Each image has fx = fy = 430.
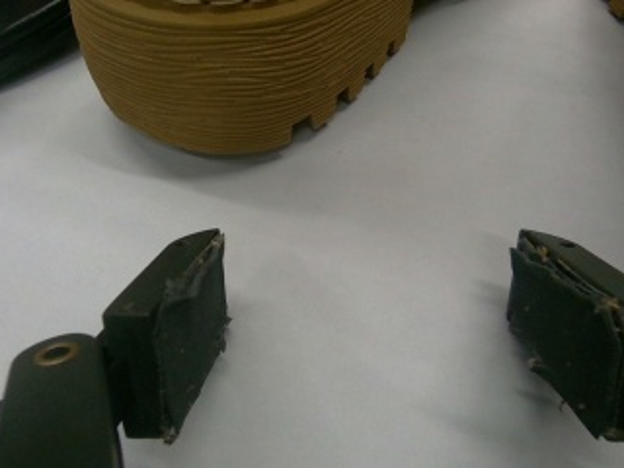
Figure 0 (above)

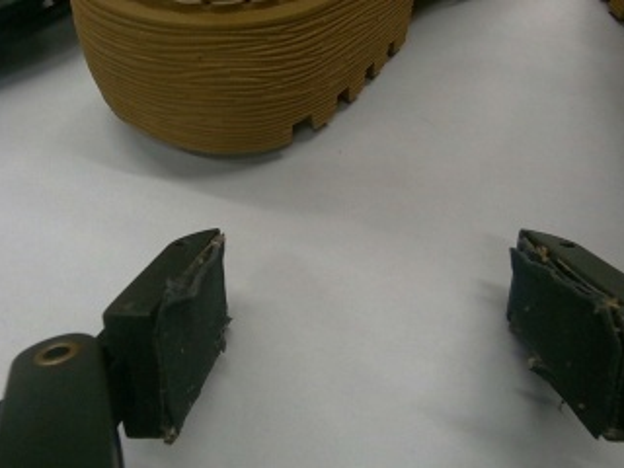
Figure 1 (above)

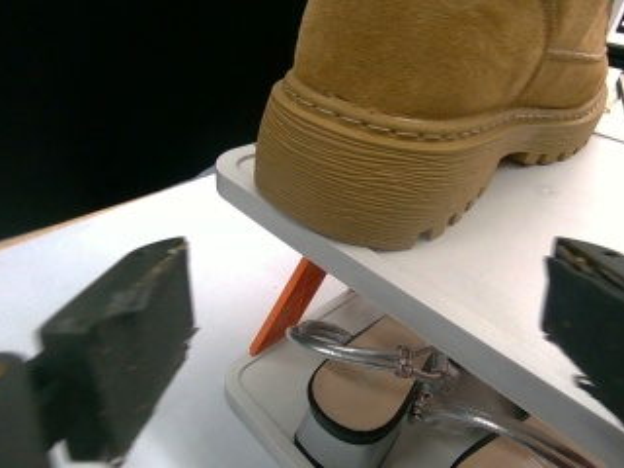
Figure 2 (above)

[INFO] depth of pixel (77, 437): 66 mm
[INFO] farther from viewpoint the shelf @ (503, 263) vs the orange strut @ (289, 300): the orange strut
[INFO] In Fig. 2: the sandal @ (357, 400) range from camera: 228 mm
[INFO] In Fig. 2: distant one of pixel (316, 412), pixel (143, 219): pixel (143, 219)
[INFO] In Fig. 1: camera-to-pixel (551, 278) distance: 73 mm
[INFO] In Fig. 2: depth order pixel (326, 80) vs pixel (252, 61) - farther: pixel (252, 61)
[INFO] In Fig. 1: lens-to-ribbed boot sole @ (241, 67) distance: 108 mm
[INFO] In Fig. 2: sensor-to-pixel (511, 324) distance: 125 mm
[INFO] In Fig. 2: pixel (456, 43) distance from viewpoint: 124 mm
